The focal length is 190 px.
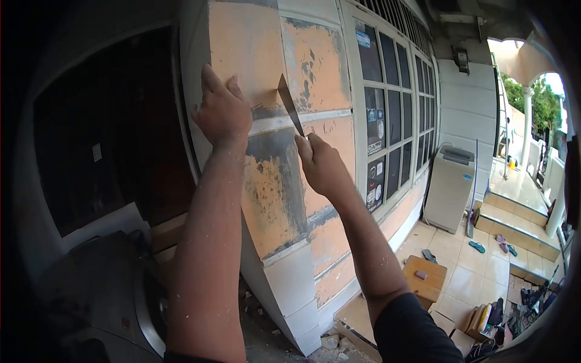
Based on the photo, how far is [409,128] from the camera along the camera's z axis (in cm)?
107.2

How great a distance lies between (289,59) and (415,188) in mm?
1528

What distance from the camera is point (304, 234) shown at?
1.650ft

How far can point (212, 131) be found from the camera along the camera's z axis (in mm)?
270

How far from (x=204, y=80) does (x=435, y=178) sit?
2.13 meters

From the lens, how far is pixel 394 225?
1251mm

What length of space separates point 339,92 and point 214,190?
518 mm

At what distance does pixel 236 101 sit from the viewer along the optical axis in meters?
0.27

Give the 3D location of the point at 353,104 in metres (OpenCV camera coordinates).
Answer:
(0.207, -0.282, 0.617)

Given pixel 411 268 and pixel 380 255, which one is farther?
pixel 411 268

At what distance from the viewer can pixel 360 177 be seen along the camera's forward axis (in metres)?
0.75

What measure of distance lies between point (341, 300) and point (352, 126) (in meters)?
1.07

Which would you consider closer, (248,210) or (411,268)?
(248,210)

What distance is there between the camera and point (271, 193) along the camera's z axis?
408 mm

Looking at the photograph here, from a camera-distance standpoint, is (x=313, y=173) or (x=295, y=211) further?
(x=295, y=211)

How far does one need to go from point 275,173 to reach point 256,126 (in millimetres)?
110

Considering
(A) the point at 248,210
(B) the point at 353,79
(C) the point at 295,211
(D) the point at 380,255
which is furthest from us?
(B) the point at 353,79

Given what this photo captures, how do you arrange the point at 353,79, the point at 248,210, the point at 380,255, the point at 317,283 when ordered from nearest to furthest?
1. the point at 380,255
2. the point at 248,210
3. the point at 353,79
4. the point at 317,283

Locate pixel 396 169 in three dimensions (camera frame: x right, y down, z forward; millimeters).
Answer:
(622, -77, 1039)

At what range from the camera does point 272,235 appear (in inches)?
17.37

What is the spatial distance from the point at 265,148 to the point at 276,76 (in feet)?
0.50

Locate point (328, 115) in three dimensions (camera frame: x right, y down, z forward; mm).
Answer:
(101, -209, 554)

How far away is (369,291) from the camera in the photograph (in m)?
0.30
